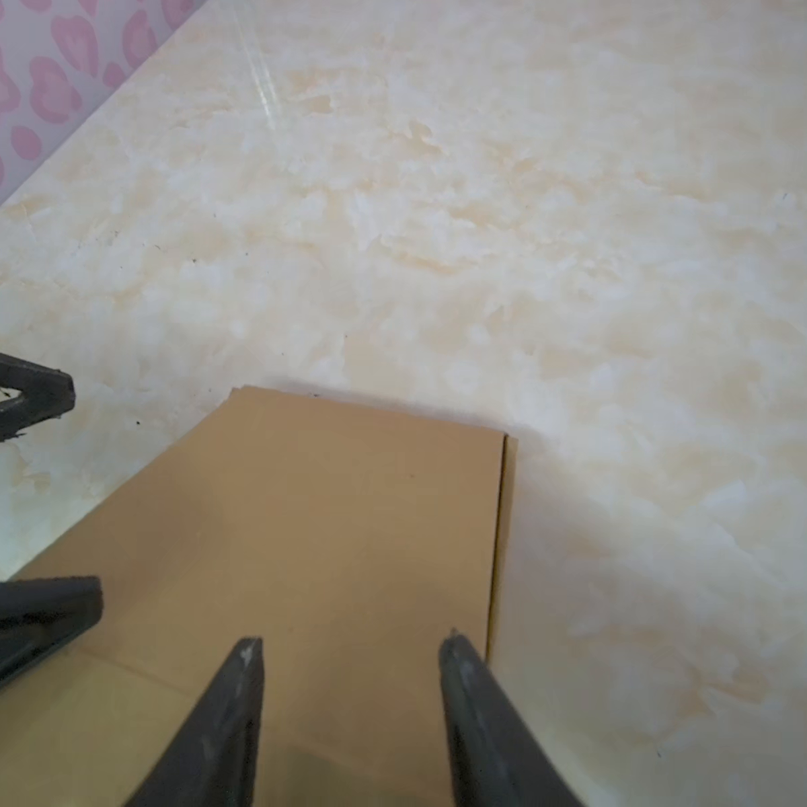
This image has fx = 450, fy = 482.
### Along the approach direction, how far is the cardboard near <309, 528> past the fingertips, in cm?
Still 7 cm.

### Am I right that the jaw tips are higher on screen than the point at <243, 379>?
No.

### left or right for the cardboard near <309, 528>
It's left for the cardboard near <309, 528>.

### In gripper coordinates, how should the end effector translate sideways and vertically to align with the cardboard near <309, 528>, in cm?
It's 2 cm to the left and 3 cm down.

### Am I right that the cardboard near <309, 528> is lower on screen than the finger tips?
No.

